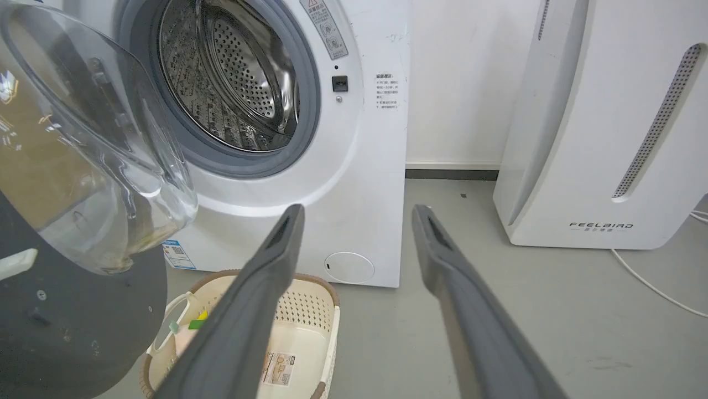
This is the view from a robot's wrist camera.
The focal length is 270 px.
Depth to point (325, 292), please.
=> 20.1 inches.
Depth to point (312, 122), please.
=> 17.0 inches.
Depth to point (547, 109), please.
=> 21.0 inches.
